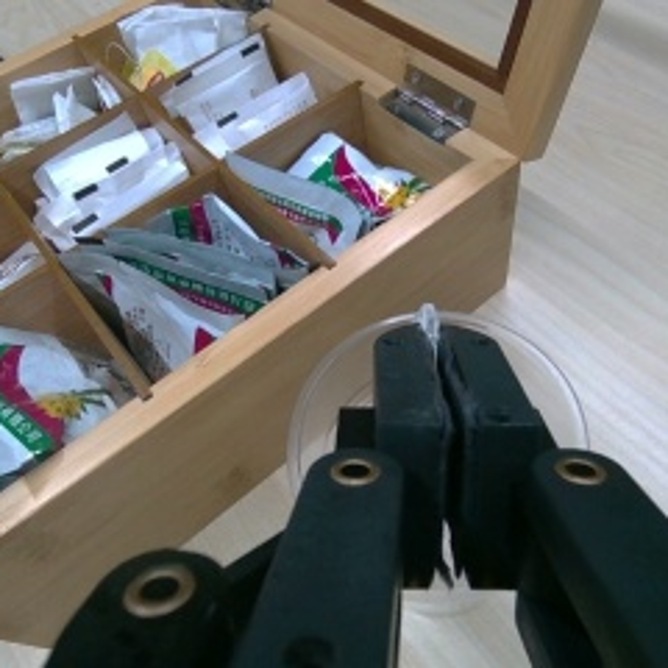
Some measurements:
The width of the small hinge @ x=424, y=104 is 0.7 inches.
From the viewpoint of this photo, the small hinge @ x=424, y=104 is 9.5 inches away.
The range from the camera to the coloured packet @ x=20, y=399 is 7.2 inches.
